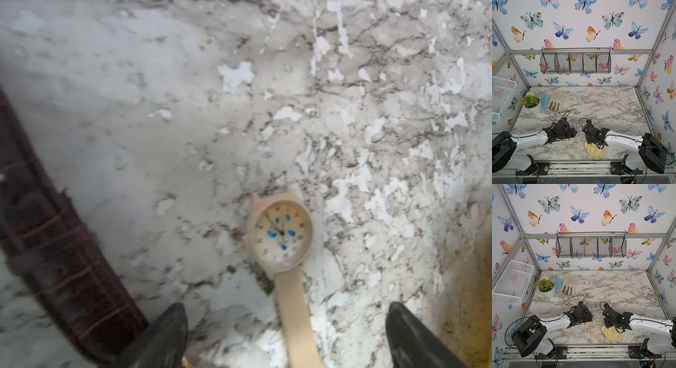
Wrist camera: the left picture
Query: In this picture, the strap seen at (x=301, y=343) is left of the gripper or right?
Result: right
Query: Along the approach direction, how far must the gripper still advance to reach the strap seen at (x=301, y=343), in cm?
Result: 1.2 cm
